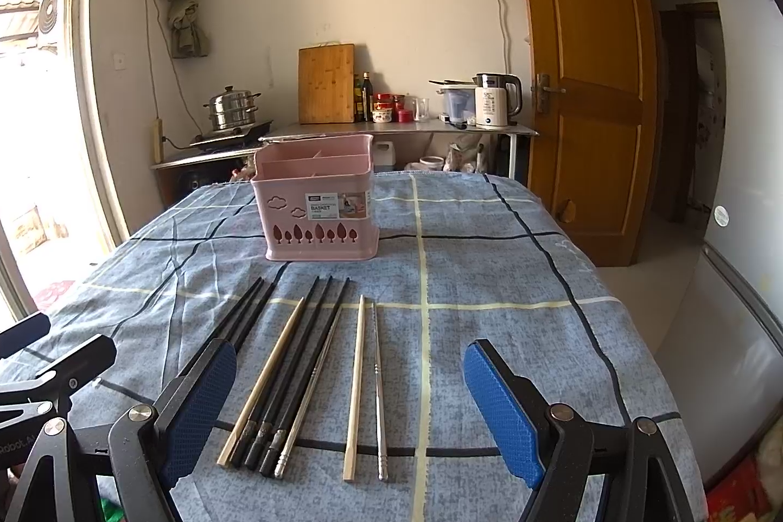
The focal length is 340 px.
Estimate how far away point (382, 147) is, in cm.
163.6
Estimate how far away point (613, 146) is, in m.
1.180
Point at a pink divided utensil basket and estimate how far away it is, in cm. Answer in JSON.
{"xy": [311, 186], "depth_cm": 38.2}
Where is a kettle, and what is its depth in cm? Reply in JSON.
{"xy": [498, 103], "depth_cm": 115.0}
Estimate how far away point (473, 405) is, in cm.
21.0
